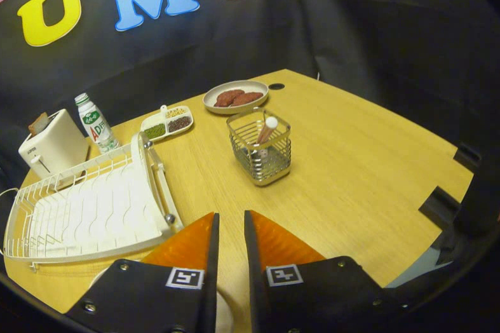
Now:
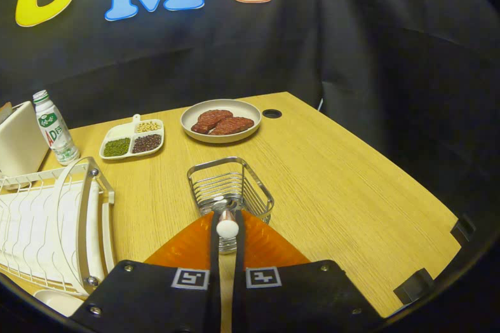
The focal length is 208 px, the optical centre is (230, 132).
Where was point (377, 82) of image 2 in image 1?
[363, 51]
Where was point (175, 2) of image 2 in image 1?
[174, 7]
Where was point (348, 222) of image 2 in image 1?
[351, 150]
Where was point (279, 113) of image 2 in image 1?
[282, 85]
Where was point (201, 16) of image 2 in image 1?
[199, 17]
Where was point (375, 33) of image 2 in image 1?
[352, 8]
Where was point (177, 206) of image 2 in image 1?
[219, 162]
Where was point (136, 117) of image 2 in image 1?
[163, 107]
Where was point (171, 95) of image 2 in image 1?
[186, 87]
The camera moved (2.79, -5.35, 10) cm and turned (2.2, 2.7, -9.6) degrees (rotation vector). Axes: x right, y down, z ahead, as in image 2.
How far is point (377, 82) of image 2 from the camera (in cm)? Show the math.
Match in image 1: (363, 51)
Lens distortion: too large to triangulate
Depth by eye ≈ 61.9 cm
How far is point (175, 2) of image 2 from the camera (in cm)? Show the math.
Match in image 1: (174, 7)
Lens distortion: too large to triangulate
Depth by eye ≈ 53.6 cm
